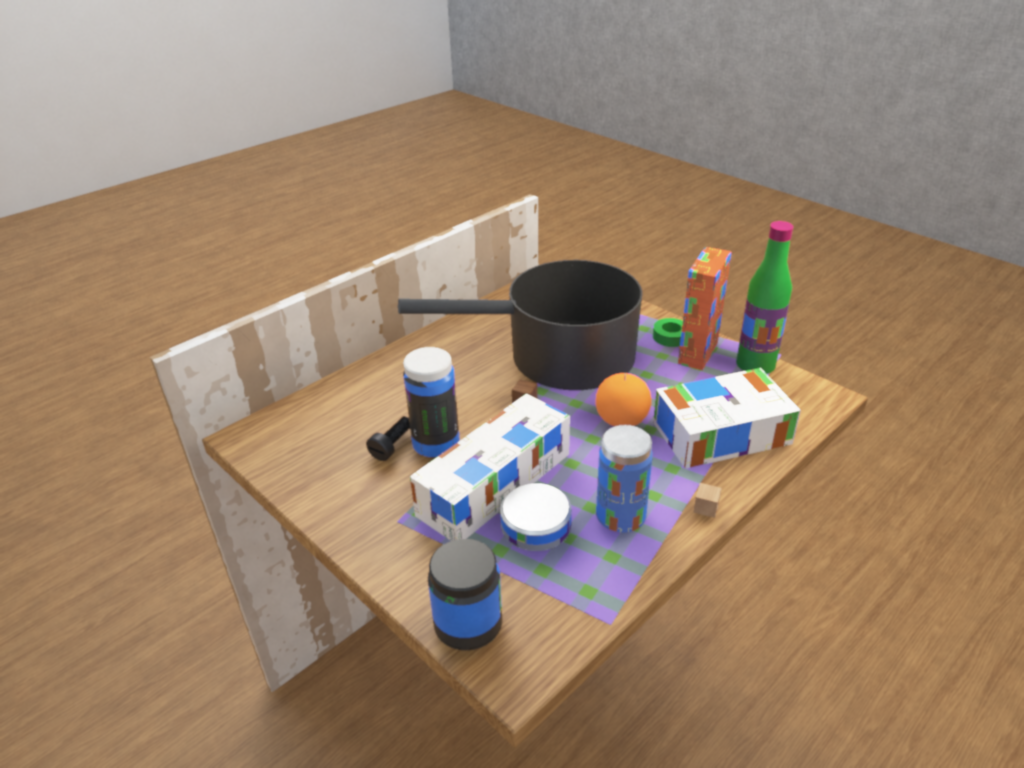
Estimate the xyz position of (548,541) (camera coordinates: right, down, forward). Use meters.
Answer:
(0.042, 0.183, 0.926)

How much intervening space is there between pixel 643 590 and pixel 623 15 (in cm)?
333.4

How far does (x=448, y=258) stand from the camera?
1.394m

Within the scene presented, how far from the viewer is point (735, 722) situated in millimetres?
1464

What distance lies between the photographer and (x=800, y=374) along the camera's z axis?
1209 mm

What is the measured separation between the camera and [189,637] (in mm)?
1645

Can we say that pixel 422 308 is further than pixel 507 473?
Yes

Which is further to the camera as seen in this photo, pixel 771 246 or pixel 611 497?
pixel 771 246

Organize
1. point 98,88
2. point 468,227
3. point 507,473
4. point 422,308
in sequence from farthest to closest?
point 98,88 → point 468,227 → point 422,308 → point 507,473

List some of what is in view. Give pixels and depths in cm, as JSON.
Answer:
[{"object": "jar", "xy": [623, 478], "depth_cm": 89.9}, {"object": "bolt", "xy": [386, 441], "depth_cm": 105.6}]

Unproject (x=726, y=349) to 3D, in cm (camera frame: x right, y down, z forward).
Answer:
(34.1, -5.5, 126.7)

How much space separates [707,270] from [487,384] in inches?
14.28

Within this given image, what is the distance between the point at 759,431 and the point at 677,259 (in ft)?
6.457

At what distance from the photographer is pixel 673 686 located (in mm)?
1527

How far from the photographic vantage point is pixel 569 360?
1157 mm

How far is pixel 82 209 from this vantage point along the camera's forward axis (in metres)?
3.428

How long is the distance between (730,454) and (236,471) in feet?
2.159

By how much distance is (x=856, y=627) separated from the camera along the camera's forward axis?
5.325ft
